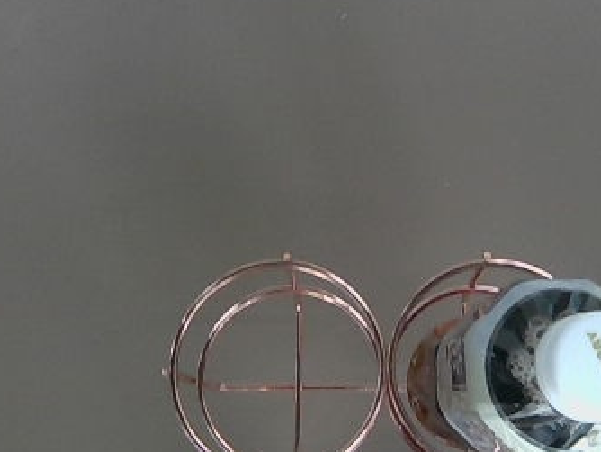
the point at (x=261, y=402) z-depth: 52 cm
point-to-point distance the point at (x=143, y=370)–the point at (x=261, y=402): 8 cm
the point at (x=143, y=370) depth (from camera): 54 cm
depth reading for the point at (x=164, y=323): 54 cm
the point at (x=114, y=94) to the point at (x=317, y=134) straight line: 14 cm
